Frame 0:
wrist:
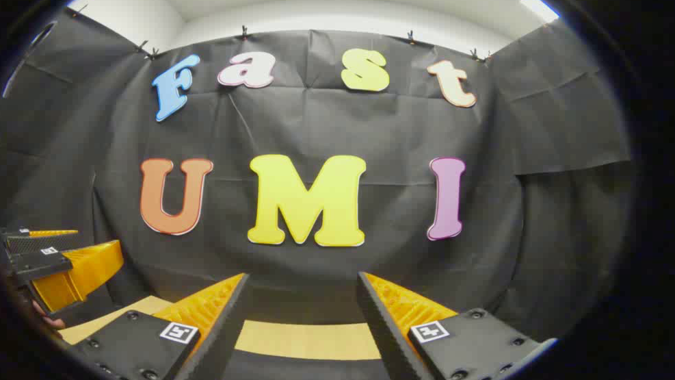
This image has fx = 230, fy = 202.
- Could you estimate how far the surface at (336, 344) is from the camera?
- About 52.4 cm
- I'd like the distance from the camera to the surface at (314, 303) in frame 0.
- About 61.0 cm
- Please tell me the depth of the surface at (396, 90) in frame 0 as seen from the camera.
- About 80.6 cm
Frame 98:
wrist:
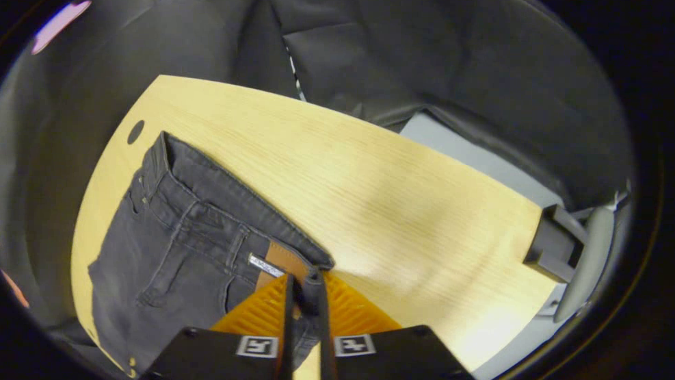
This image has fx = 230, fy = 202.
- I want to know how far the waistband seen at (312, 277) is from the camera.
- About 13.3 cm
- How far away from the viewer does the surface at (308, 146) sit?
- About 18.1 cm
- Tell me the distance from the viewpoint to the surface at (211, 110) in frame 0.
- About 65.2 cm
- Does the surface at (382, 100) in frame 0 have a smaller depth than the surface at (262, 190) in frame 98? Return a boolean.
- False
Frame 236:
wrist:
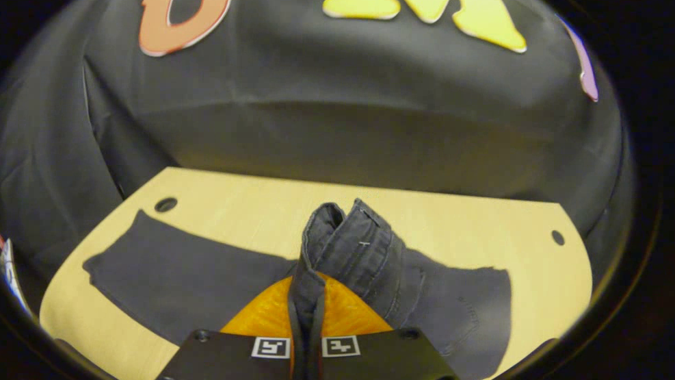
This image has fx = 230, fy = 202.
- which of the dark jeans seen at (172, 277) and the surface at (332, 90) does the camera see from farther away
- The surface at (332, 90)
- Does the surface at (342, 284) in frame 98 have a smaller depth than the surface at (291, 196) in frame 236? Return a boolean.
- True
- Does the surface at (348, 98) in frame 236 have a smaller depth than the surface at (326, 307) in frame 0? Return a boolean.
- True
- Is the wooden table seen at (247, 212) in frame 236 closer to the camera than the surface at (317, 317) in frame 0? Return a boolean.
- True
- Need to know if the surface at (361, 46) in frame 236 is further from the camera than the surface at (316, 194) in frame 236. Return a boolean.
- False
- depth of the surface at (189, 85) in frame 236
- About 30.5 cm
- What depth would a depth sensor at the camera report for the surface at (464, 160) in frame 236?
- About 37.4 cm
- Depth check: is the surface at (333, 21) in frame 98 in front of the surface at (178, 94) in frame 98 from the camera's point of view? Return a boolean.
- False
